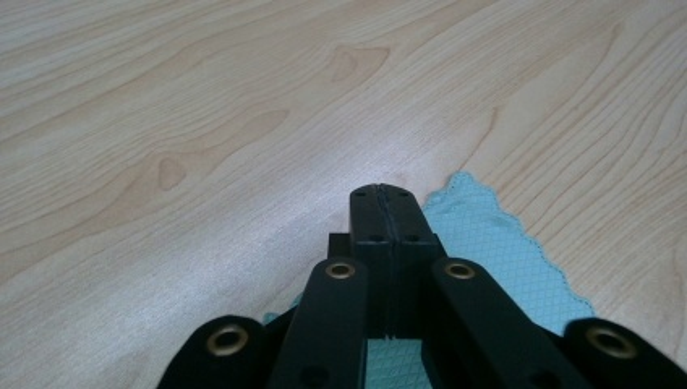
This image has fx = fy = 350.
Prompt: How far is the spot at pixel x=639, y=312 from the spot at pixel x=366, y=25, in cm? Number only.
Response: 18

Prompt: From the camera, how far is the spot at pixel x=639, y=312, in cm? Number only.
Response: 14

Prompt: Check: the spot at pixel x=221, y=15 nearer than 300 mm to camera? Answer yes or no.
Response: Yes.

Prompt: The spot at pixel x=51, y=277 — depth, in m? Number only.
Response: 0.13

